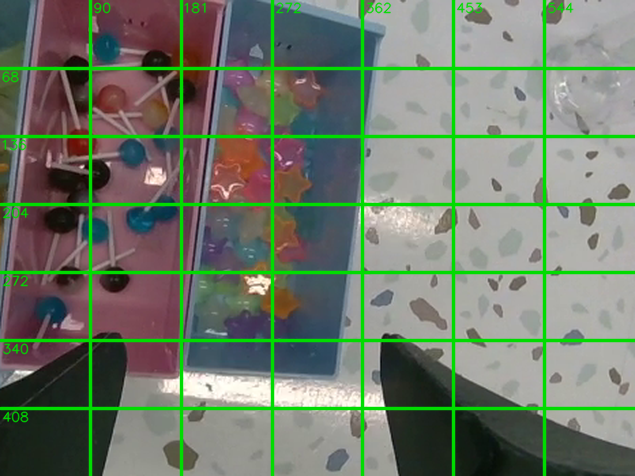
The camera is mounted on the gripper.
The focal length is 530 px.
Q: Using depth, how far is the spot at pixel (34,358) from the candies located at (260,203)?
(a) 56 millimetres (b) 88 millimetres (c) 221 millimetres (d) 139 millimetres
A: d
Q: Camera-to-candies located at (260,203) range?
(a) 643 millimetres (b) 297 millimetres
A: b
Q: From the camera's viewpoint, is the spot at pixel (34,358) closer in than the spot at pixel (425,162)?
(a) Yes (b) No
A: a
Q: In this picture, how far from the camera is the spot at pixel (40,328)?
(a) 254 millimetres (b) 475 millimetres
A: a
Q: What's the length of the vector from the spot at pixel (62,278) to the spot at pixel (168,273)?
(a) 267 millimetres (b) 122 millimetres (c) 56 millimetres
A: c
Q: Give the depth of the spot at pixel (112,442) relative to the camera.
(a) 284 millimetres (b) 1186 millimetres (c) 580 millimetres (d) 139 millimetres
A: a
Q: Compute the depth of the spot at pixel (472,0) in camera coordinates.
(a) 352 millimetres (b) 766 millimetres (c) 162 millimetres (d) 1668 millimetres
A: a
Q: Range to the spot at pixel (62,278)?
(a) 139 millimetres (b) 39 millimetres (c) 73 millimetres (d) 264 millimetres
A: d
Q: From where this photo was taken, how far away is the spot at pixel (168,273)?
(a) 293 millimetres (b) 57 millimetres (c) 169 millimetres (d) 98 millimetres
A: a
